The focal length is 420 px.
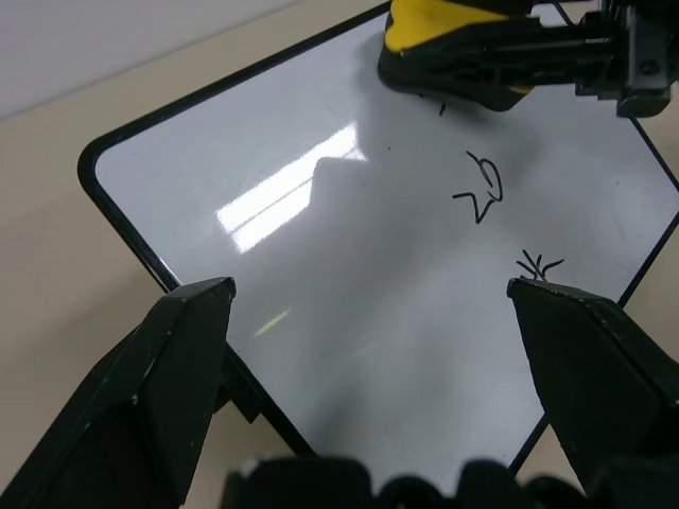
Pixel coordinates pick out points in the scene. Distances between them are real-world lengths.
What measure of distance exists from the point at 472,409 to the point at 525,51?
0.14m

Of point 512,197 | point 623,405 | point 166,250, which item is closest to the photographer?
point 623,405

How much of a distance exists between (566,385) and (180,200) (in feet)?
0.41

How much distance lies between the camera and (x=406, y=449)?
0.494 ft

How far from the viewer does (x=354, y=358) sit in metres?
0.15

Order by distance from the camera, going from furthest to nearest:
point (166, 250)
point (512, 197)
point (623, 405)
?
point (512, 197) > point (166, 250) > point (623, 405)

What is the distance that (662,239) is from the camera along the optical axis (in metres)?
0.23

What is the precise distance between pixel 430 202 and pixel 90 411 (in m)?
0.15

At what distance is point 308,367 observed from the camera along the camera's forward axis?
146 mm

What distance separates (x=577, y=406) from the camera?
0.08m

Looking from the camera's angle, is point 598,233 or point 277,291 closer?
point 277,291

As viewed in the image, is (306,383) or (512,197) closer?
(306,383)

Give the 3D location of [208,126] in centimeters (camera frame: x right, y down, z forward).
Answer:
(-4.9, -4.9, 15.8)

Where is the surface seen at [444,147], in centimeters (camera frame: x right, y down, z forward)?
(4.9, -5.0, 19.3)

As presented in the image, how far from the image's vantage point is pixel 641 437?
2.48 inches

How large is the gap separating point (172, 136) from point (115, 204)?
32mm

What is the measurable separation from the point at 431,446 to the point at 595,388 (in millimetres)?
96

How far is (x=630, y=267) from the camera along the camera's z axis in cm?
21.3

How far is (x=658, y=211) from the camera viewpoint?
0.23 m

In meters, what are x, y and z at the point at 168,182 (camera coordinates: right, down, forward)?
(-0.059, -0.025, 0.144)

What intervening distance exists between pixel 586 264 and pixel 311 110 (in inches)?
5.95

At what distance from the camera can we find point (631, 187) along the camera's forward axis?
9.03 inches
